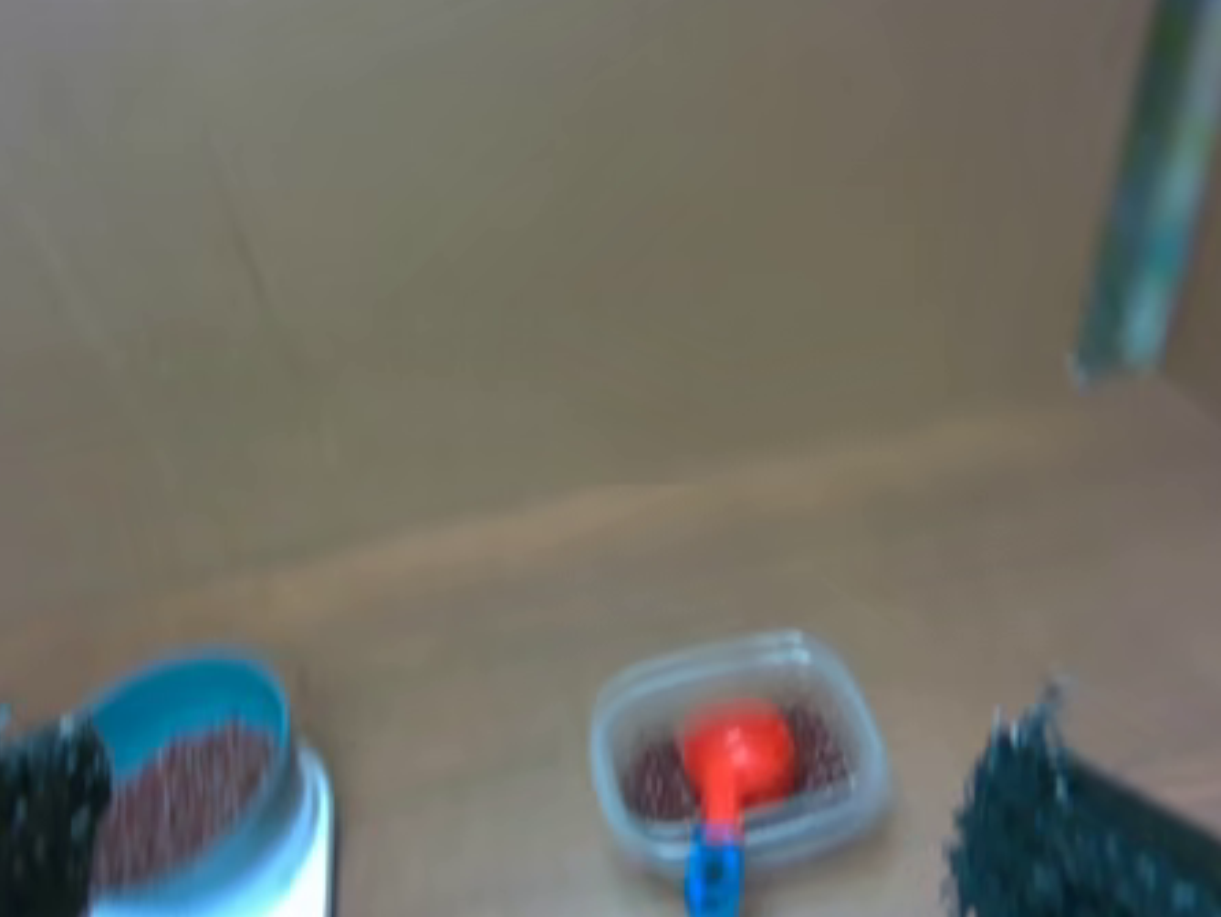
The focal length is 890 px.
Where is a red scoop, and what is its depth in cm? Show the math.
Pixel: (737, 748)
Opposite edges: (693, 780), (791, 748)
Size in the image = √((791 − 693)² + (780 − 748)²) = 103 px
True size ≈ 6.0 cm
Distance = focal length × true size ÷ size in the image = 890 × 6.0 ÷ 103 = 51.8 cm
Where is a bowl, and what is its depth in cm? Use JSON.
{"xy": [776, 669], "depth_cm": 54.4}
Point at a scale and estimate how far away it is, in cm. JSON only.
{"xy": [269, 901], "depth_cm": 53.0}
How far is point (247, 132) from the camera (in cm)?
60.0
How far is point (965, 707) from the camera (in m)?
0.569
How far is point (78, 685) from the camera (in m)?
0.747
